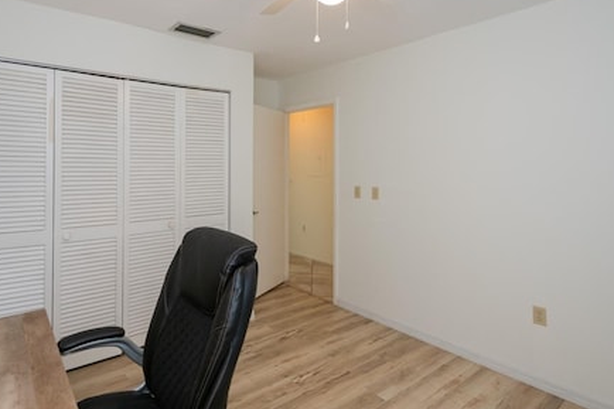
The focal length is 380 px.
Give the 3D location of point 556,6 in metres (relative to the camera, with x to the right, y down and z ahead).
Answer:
(1.48, -1.21, 2.41)

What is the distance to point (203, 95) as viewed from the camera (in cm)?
287

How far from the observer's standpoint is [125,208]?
8.27 ft

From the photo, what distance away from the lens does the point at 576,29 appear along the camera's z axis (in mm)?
2372

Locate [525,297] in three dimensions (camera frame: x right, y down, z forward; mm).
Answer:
(1360, 572, 2727)

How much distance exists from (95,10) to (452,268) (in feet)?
10.1

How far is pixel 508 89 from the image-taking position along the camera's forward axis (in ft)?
8.73

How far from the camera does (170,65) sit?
2.63 m

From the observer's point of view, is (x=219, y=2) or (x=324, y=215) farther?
(x=324, y=215)

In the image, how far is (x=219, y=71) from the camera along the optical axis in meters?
2.94

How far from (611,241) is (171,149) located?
2781 millimetres

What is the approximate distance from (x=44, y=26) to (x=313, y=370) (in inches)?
111

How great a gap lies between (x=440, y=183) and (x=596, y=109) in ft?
3.28

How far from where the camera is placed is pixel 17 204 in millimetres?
2048

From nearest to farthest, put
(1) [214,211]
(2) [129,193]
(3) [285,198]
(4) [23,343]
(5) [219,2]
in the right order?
(4) [23,343] → (5) [219,2] → (2) [129,193] → (1) [214,211] → (3) [285,198]

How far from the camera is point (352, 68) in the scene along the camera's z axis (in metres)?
3.50

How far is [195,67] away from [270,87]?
1486mm

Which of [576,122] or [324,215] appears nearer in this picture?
[576,122]

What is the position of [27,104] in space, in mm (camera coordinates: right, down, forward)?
(-1717, -614, 2018)

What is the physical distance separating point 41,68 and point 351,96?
2.55 m

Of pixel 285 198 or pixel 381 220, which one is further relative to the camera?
pixel 285 198

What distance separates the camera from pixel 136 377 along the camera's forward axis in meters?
2.39

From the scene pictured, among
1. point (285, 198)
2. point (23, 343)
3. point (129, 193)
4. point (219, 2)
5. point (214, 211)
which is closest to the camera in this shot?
point (23, 343)
